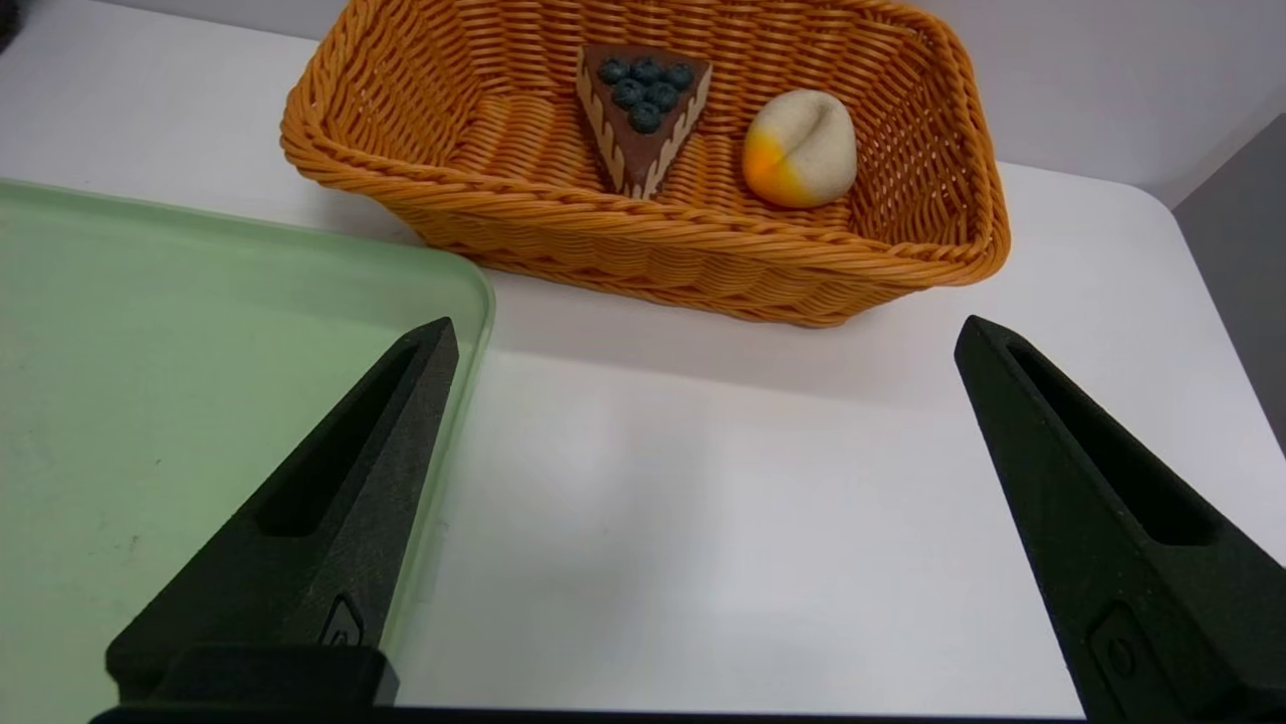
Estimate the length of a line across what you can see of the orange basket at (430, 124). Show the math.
Physical span ≈ 28.7 cm
Edge pixels: (292, 163), (994, 163)
Apparent span = 994 - 292 = 702 px
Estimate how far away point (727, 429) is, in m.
0.30
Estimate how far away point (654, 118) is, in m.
0.32
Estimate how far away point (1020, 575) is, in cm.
28.0
